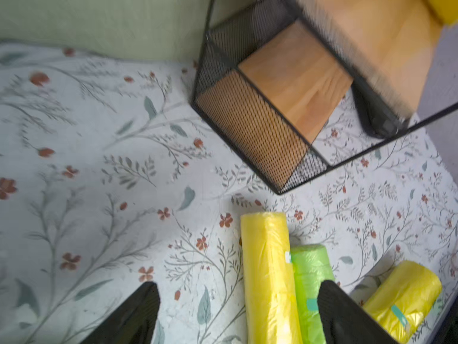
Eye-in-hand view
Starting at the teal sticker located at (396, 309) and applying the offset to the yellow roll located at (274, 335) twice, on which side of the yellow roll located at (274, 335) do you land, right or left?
left
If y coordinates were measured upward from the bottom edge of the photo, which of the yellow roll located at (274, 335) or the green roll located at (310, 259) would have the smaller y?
the yellow roll
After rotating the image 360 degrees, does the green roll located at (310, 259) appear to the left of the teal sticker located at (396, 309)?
yes
